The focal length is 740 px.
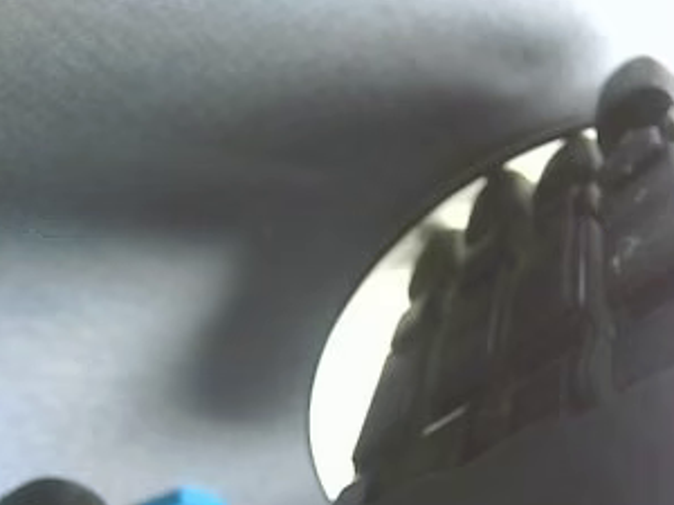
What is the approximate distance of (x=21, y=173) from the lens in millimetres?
160

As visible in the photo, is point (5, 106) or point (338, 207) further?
point (338, 207)

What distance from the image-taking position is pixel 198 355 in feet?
0.795

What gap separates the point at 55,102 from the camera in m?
0.148

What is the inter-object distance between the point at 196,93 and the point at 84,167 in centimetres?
3.0

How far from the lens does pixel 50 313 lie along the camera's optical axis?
202mm

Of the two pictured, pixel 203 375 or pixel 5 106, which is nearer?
pixel 5 106

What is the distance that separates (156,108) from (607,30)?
0.334ft

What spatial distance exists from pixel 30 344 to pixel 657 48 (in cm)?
18.2

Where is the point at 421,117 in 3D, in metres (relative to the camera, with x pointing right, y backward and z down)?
(0.020, -0.180, -0.031)

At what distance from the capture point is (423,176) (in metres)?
0.198

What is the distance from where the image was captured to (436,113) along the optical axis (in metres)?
0.180

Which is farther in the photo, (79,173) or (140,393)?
(140,393)

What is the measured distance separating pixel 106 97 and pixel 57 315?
0.249ft

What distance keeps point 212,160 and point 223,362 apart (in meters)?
0.098

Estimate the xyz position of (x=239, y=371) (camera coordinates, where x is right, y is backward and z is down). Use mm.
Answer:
(-34, -259, 42)

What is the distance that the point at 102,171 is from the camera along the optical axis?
0.165 meters

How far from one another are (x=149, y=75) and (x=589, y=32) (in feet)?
0.319

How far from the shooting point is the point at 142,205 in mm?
178

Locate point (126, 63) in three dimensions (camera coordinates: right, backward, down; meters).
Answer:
(-0.038, -0.146, -0.034)

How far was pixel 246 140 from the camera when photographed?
6.68 inches
